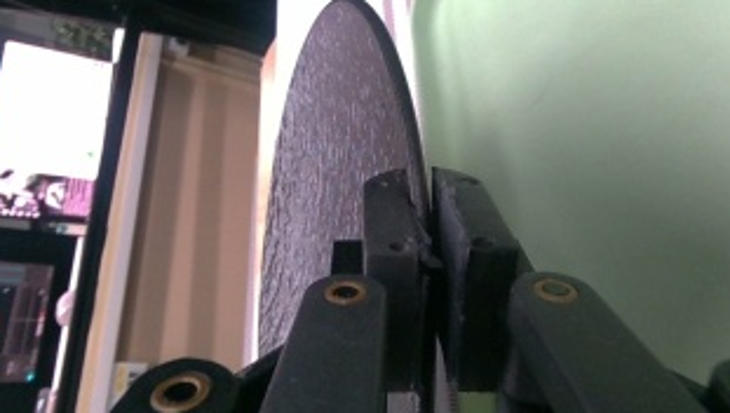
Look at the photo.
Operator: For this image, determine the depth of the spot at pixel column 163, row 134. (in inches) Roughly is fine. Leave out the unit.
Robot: 61
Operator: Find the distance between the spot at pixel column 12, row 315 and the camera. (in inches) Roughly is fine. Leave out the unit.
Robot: 61
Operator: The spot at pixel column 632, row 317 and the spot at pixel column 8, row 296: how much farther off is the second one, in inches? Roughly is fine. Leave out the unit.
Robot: 56
